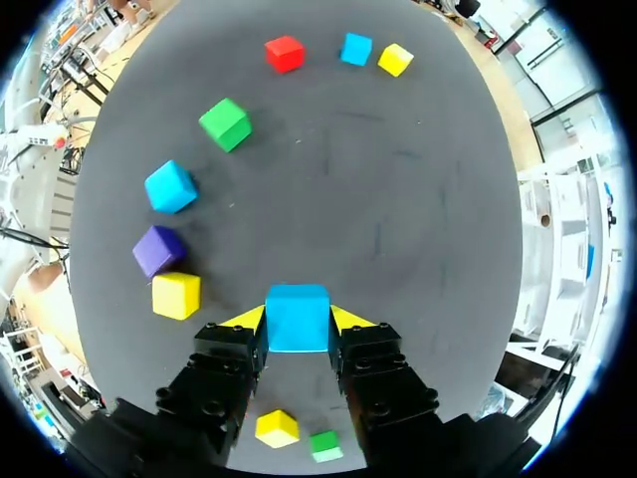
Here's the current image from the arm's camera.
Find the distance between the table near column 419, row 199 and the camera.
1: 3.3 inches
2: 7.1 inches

2: 7.1 inches

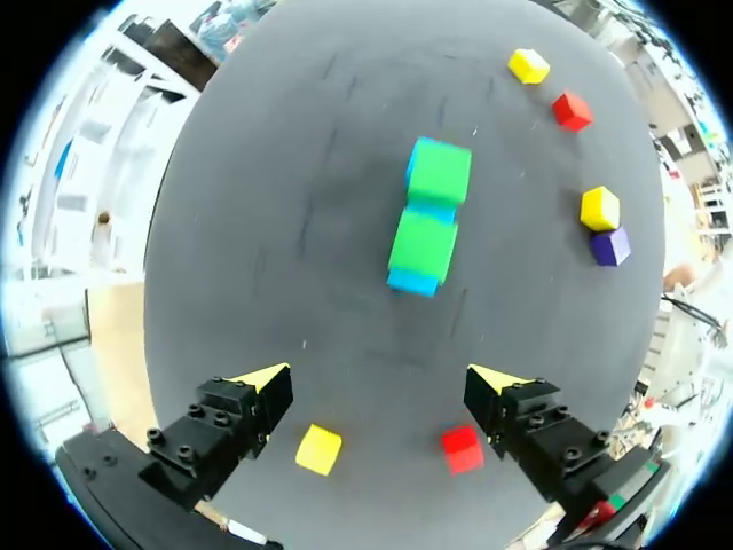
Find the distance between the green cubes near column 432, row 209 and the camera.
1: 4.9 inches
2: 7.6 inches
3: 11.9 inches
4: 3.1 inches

1: 4.9 inches

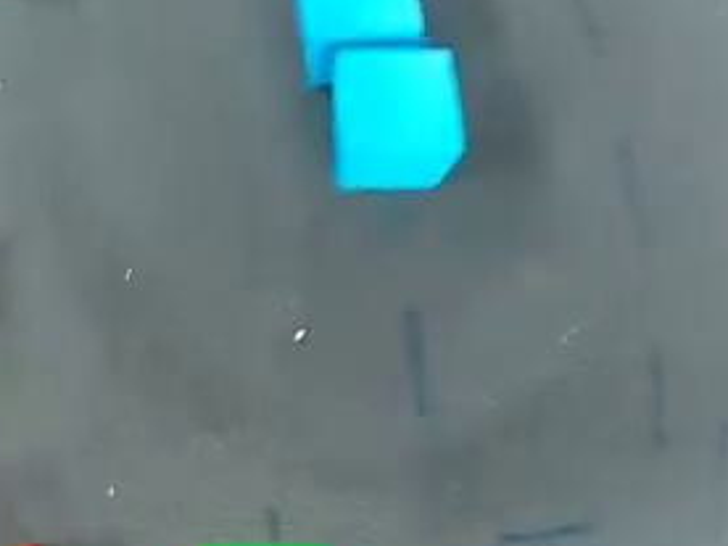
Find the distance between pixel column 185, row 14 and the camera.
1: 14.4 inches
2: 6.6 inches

2: 6.6 inches

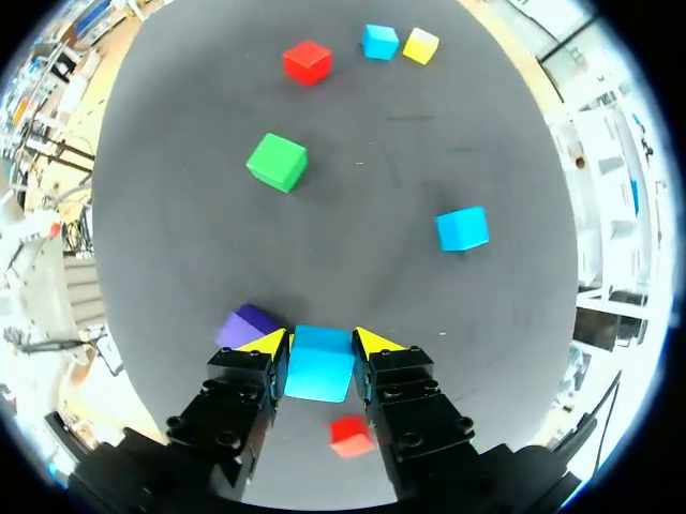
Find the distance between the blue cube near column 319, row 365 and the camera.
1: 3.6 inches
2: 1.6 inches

1: 3.6 inches

